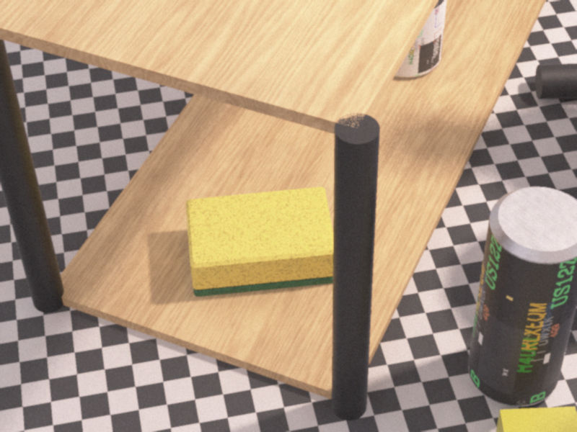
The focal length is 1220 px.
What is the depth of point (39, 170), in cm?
84.5
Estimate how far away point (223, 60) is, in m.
0.58
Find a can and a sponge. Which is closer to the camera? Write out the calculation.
Can: pixel (525, 297), depth ≈ 62.9 cm
Sponge: pixel (260, 241), depth ≈ 74.5 cm
Comparison: 62.9 < 74.5
Closer to the camera: can
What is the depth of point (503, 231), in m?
0.62
